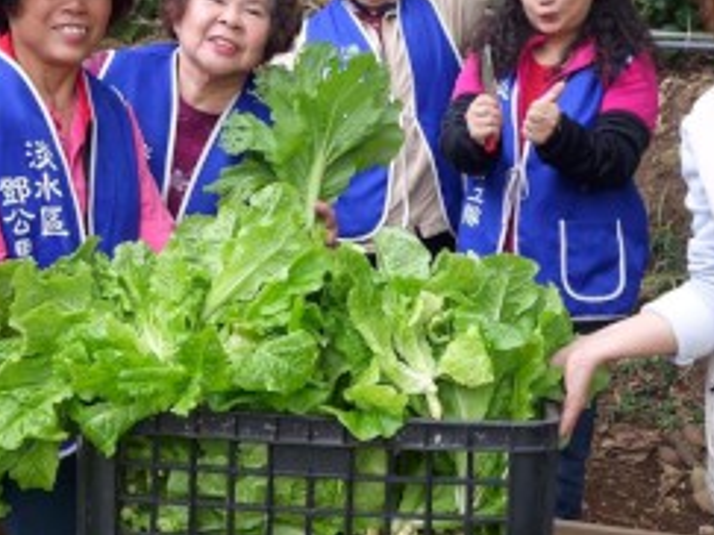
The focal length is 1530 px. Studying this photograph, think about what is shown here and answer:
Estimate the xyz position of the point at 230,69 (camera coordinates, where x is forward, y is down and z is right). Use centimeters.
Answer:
(310, -40, -26)

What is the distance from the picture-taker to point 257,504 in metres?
1.97

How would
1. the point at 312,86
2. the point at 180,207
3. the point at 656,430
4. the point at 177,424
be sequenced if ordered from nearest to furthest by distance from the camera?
the point at 177,424
the point at 312,86
the point at 180,207
the point at 656,430

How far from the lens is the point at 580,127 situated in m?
3.12

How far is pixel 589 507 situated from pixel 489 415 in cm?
259

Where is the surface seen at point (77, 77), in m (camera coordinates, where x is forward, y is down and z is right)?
(2.76, -0.35, -0.51)

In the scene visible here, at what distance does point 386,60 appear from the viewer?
3.63 m

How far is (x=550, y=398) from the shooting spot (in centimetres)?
215

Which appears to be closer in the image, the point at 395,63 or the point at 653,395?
the point at 395,63

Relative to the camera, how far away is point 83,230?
8.74 feet

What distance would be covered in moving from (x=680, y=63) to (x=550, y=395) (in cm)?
457

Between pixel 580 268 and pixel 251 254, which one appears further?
pixel 580 268

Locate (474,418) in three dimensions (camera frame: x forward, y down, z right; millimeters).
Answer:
(1997, 194, 150)

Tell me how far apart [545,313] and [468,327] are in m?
0.18

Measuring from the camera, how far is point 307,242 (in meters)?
2.16

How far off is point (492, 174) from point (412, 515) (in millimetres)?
1583

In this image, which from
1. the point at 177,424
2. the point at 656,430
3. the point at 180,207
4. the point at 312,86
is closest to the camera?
the point at 177,424

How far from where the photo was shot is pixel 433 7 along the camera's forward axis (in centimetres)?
372

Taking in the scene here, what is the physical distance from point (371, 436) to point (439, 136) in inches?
70.4

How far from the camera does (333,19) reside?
3.66 meters

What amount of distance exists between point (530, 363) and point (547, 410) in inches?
3.3

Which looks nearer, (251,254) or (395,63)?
(251,254)

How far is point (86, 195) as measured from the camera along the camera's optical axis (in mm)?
2694
